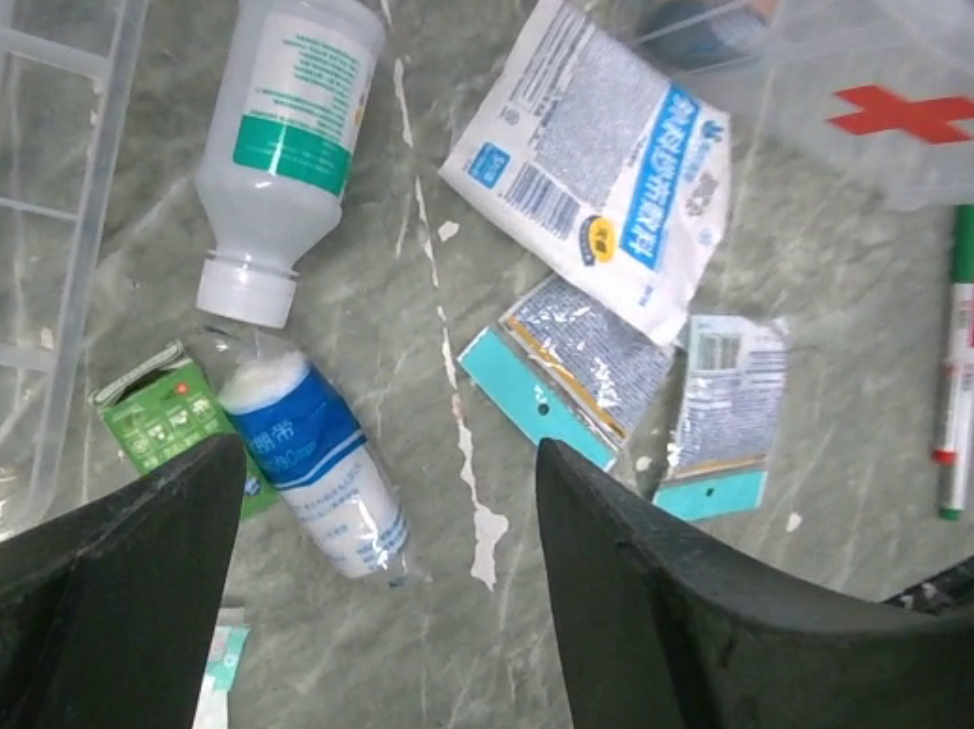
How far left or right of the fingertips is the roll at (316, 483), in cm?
3.5 cm left.
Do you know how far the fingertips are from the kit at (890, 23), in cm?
About 19.1 cm.
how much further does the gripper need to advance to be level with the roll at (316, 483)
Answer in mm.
About 45 mm.
